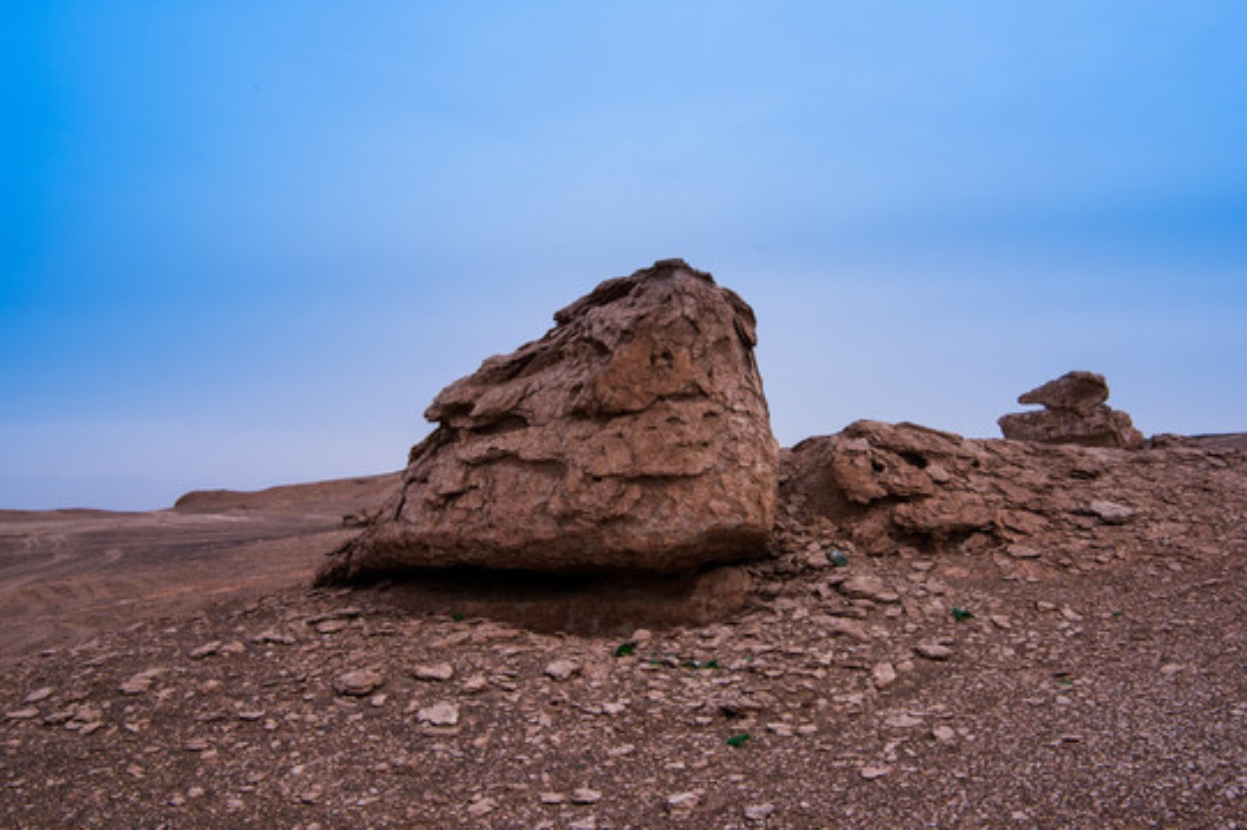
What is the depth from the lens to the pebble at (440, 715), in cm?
553.9
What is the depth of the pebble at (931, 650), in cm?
611.7
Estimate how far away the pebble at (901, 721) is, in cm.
519.9
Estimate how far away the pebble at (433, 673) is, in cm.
606.2
